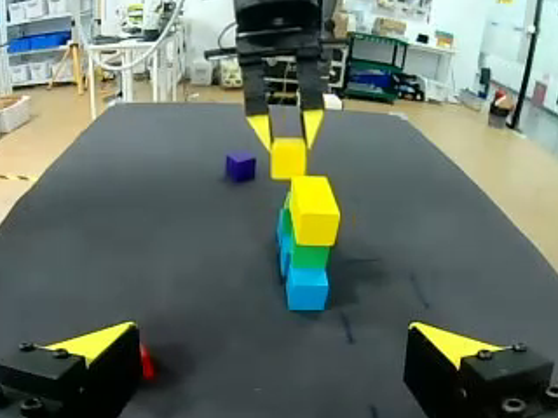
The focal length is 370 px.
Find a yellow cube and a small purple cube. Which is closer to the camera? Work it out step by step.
Yellow cube: at (316, 216), depth ~ 27.2 cm
Small purple cube: at (238, 164), depth ~ 47.6 cm
Depths: 27.2 < 47.6
Closer to the camera: yellow cube
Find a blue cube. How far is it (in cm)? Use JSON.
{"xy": [307, 286], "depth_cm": 28.9}
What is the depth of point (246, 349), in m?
0.261
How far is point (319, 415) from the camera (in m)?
0.215
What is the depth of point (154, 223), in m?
0.387
